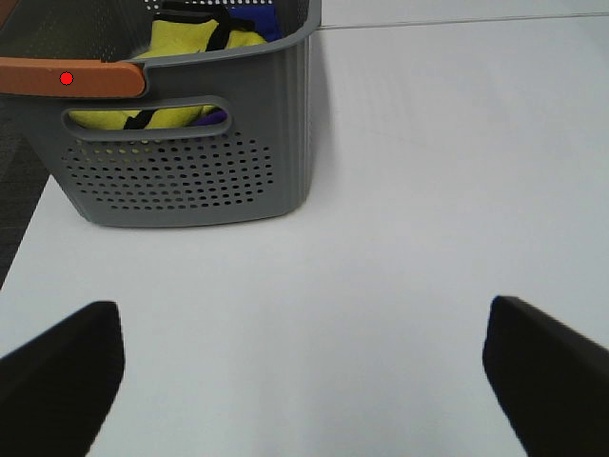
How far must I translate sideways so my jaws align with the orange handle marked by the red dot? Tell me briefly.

Estimate: 13.5 cm to the left.

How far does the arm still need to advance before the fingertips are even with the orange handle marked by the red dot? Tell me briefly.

Approximately 18.7 cm.

